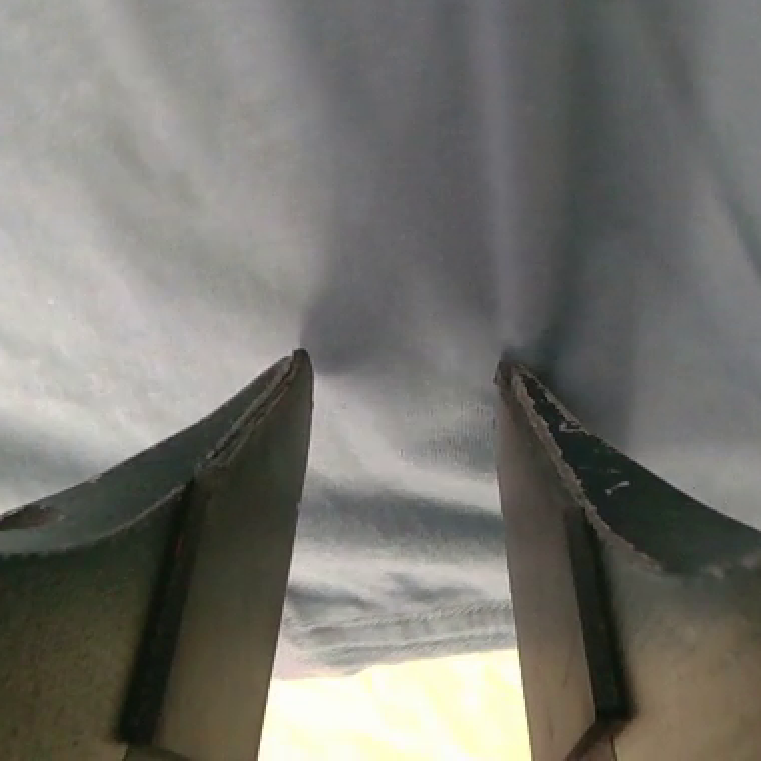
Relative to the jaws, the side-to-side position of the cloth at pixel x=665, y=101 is 0.040 m right.
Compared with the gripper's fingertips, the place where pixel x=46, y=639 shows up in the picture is lower.
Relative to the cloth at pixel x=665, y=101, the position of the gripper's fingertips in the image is lower.
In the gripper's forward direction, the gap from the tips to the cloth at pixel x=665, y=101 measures 0.014 m.
